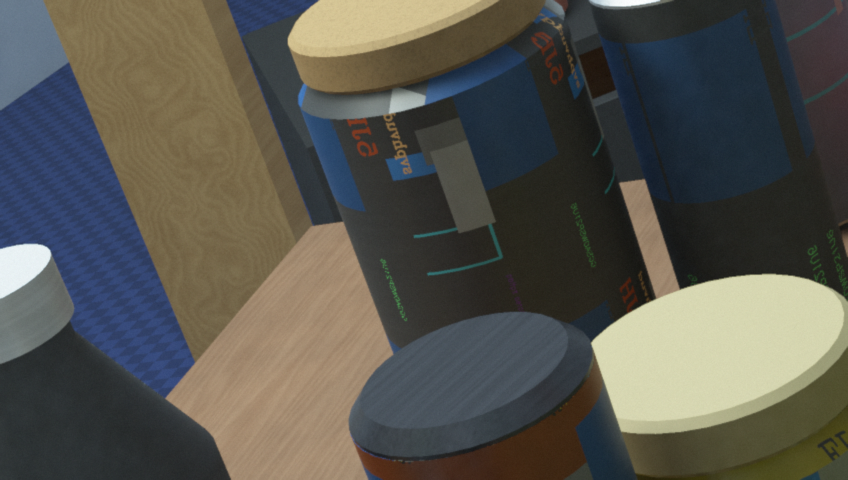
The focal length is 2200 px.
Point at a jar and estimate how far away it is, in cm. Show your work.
Pixel: (467, 162)
Opposite edges: (339, 208), (599, 125)
Span in pixels = √((599 - 339)² + (208 - 125)²) = 273 px
Physical span ≈ 8.0 cm
Depth = focal length × physical span / span in pixels = 2200 × 8.0 / 273 = 64.5 cm
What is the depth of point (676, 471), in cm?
48.2
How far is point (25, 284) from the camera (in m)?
0.446
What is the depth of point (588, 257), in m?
0.642
